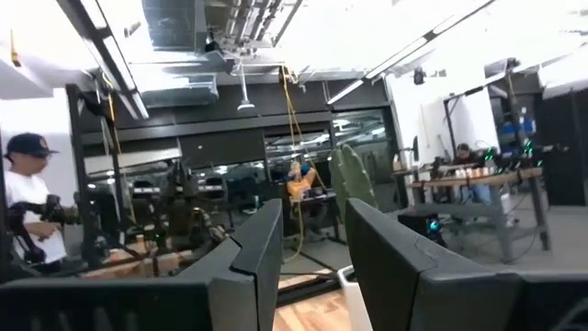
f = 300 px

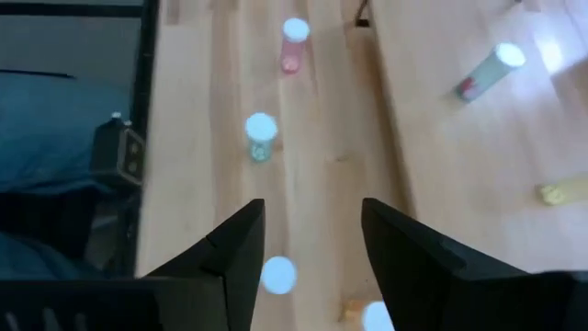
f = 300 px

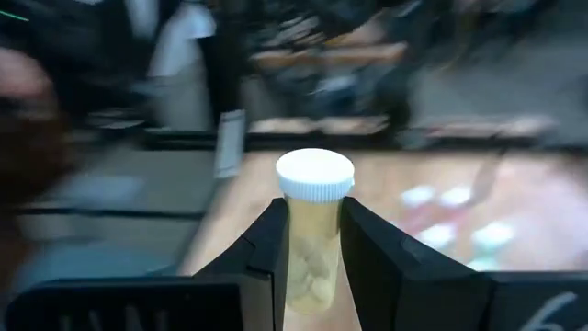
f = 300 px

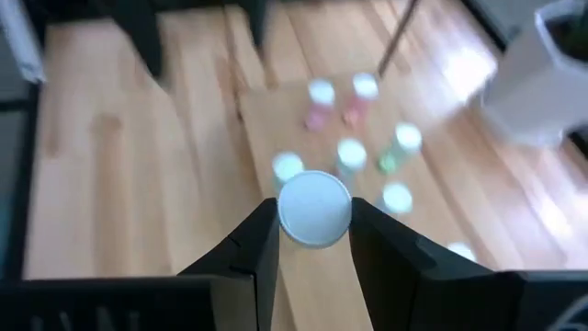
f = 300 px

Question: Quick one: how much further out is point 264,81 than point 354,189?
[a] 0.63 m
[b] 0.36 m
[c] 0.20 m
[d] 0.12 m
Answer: d

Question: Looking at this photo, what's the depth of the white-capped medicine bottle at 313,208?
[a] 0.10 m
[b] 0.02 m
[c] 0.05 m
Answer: a

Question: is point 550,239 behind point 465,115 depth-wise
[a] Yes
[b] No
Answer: b

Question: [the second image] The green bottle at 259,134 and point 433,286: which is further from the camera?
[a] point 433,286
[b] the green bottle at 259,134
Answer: b

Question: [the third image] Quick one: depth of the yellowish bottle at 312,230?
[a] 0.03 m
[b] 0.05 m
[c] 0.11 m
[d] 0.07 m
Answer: c

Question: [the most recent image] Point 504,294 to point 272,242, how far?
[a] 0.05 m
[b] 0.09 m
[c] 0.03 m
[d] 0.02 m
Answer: a

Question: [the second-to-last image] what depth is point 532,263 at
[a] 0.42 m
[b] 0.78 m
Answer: a

